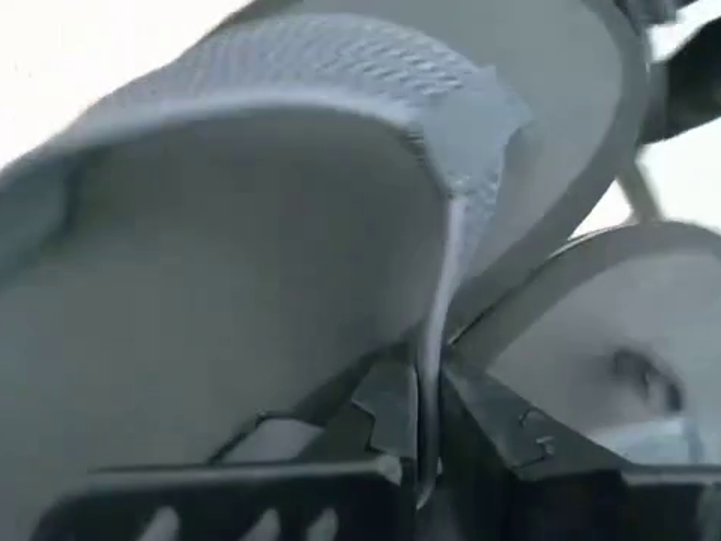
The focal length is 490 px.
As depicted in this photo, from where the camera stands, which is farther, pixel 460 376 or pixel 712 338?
pixel 712 338

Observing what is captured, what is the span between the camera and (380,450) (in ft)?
0.20

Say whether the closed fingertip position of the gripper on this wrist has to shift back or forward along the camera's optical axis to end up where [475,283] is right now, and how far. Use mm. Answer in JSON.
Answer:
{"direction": "forward", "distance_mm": 25}

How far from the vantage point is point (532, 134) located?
152 mm

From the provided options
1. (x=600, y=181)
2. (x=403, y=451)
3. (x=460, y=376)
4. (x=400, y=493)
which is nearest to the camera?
(x=400, y=493)

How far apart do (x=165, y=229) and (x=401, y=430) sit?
3.54 inches

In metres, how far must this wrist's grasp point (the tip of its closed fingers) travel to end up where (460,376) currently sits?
0.02

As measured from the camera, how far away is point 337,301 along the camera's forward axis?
129 mm

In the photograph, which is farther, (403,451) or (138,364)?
(138,364)

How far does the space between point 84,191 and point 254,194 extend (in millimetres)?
42

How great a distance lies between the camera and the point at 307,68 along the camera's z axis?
118 millimetres

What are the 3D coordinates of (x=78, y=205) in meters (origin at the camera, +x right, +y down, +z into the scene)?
(-0.071, -0.017, 0.126)

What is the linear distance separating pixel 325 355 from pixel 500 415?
0.07m

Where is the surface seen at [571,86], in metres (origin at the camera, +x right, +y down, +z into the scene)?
(0.070, -0.061, 0.159)

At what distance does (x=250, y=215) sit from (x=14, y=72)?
0.298 feet

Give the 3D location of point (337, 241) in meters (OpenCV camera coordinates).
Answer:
(-0.006, -0.008, 0.129)

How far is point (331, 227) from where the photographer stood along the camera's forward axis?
0.13 meters

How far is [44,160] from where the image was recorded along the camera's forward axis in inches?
4.60

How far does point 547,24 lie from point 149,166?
13.2 cm

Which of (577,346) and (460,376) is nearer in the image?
(460,376)

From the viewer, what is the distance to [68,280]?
127mm

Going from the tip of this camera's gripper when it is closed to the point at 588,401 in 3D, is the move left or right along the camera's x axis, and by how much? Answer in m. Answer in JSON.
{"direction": "right", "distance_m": 0.051}

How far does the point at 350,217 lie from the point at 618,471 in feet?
0.32

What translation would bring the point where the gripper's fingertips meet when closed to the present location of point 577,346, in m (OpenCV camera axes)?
(0.048, 0.002, 0.029)

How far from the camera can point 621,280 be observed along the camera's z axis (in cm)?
14.3

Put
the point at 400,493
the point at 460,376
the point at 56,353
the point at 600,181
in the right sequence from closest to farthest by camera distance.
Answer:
the point at 400,493 < the point at 460,376 < the point at 56,353 < the point at 600,181

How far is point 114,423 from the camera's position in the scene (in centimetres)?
12.5
